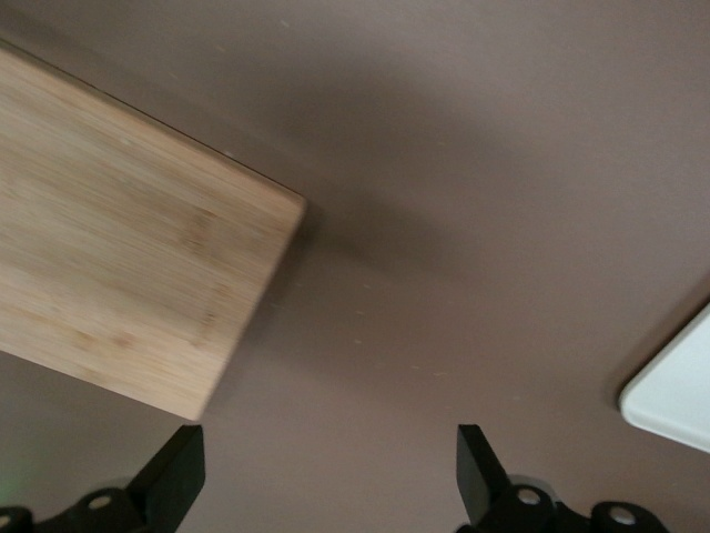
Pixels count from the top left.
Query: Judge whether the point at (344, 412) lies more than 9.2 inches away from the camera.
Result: yes
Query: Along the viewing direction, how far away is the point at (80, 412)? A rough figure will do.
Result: It's 16 inches away.
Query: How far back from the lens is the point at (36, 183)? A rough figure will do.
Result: It's about 11 inches away.
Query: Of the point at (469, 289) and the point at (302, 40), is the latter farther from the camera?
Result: no
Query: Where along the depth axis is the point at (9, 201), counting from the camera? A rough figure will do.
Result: I'd estimate 11 inches.
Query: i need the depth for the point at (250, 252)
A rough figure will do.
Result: About 12 inches from the camera.
